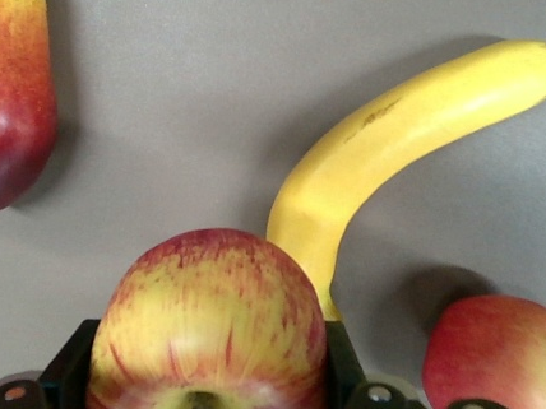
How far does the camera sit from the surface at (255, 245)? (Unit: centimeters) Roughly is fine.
15 cm
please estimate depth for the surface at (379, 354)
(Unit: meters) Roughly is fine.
0.31 m
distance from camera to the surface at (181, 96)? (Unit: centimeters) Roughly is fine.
26 cm
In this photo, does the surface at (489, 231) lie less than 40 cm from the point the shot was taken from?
yes
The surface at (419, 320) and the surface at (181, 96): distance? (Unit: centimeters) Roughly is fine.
19 cm
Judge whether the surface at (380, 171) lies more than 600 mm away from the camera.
no
